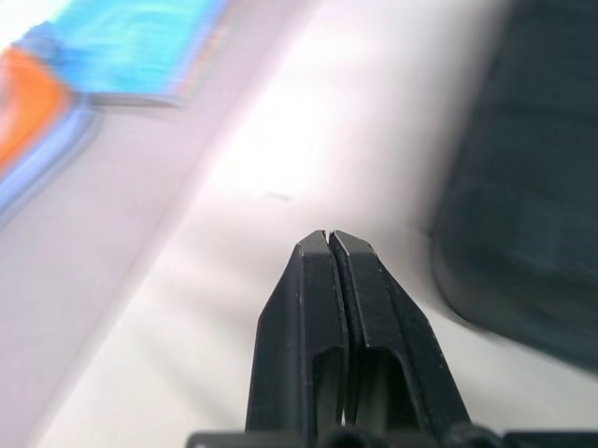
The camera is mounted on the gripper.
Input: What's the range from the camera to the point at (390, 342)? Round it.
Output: 6 cm.
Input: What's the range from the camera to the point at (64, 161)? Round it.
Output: 27 cm.
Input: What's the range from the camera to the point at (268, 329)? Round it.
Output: 6 cm.
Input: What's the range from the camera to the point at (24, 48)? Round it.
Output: 31 cm.
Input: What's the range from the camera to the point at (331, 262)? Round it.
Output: 7 cm.
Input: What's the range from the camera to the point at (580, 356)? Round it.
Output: 11 cm.
